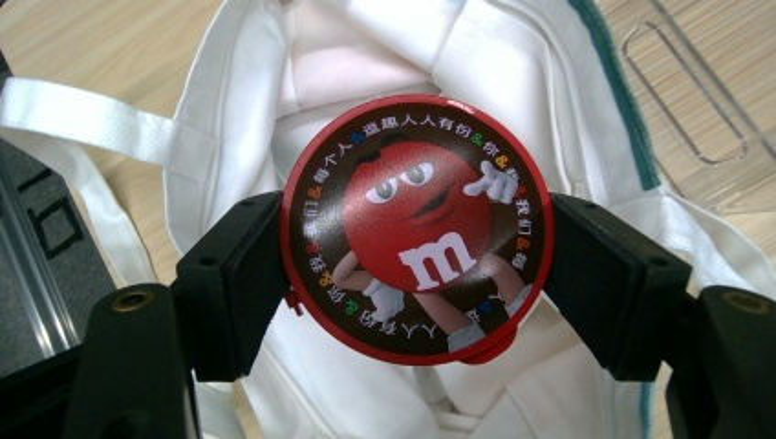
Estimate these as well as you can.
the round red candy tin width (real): 6.4 cm
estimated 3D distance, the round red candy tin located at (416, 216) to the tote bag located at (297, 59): 20.6 cm
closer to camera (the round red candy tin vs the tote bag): the round red candy tin
